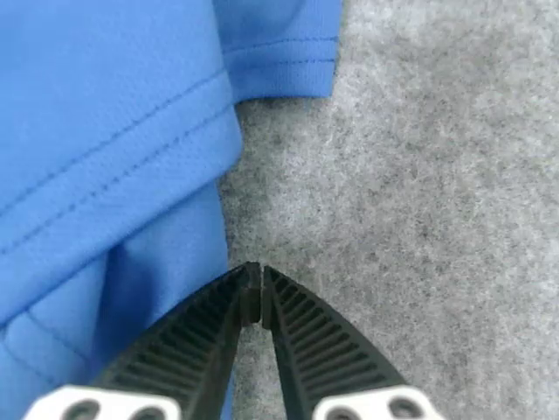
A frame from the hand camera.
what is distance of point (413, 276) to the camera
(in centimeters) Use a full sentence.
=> In camera coordinates, point (413, 276) has a depth of 13.9 centimeters.
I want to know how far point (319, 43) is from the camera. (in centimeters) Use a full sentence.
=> The z-distance from the camera to point (319, 43) is 13.8 centimeters.
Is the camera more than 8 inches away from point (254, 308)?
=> No.
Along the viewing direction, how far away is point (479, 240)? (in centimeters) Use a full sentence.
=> Relative to the camera, point (479, 240) sits at a depth of 14.1 centimeters.
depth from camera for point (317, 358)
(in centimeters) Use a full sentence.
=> Point (317, 358) is at a depth of 8.7 centimeters.
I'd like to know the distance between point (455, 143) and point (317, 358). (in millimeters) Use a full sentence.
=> The real-world distance between point (455, 143) and point (317, 358) is approximately 97 millimeters.
